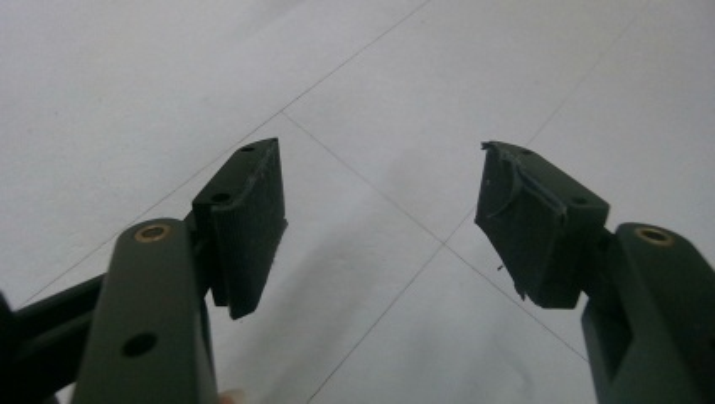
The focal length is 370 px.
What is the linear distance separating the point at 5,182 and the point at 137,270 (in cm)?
13.1

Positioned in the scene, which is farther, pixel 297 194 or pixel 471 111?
pixel 471 111

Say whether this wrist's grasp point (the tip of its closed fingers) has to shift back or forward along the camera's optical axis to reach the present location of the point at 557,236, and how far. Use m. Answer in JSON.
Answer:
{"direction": "back", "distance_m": 0.031}

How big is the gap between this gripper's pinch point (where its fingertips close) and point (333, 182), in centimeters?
4.5

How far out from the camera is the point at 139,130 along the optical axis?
0.520 ft

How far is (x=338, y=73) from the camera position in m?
0.177

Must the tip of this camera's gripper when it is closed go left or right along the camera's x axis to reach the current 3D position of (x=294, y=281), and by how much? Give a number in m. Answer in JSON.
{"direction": "left", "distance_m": 0.027}

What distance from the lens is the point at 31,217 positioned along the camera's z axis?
0.139 meters

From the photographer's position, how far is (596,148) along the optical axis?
0.531 feet

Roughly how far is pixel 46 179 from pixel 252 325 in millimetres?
106

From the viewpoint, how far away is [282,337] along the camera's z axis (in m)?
0.123

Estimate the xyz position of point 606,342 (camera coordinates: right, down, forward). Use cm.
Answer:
(4.7, 2.7, 6.9)

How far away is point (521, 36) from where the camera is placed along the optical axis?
193 mm

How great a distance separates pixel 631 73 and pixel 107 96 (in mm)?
255

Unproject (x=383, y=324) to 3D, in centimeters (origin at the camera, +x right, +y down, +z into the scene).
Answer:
(0.9, 4.2, 12.6)

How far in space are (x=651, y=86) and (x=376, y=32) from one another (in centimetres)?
14.0

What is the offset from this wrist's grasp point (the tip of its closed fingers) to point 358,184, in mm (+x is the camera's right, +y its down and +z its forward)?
(-4, -3, 43)

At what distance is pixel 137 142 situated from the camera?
0.512 ft

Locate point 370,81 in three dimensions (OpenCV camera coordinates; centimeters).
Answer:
(0.6, -5.8, 17.5)

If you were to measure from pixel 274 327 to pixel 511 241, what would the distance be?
0.081 meters

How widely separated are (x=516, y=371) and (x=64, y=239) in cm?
16.8

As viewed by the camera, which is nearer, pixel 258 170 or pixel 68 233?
pixel 258 170

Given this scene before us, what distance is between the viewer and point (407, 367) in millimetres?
120

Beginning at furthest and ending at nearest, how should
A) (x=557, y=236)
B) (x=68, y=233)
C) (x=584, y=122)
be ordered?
1. (x=584, y=122)
2. (x=68, y=233)
3. (x=557, y=236)

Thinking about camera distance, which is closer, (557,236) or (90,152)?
(557,236)

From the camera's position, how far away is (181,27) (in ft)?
0.616

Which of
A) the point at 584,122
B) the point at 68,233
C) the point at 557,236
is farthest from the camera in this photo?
the point at 584,122
